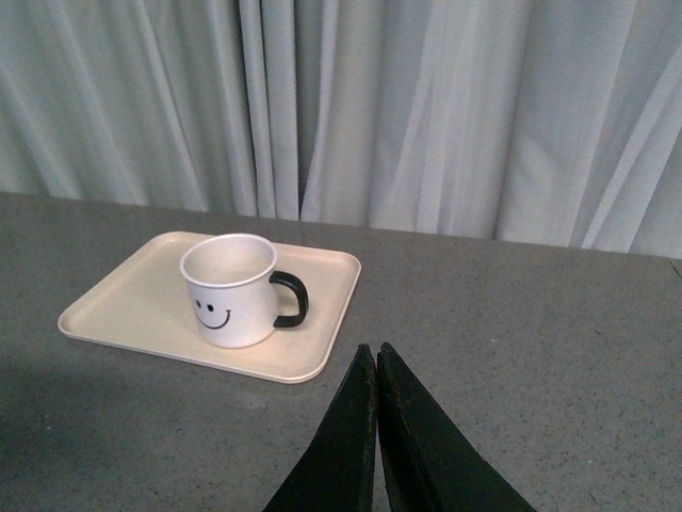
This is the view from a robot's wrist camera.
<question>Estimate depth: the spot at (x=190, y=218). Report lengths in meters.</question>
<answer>It's 0.714m away.</answer>
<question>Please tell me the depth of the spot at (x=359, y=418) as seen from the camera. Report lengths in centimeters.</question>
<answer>Estimated at 7.3cm.</answer>
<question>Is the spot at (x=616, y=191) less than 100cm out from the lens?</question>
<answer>yes</answer>
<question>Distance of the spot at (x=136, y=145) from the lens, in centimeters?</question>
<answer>70.2cm from the camera.</answer>
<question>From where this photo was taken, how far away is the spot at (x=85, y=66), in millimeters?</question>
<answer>Estimated at 614mm.</answer>
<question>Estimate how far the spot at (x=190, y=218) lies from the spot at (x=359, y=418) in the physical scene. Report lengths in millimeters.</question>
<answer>roughly 698mm</answer>
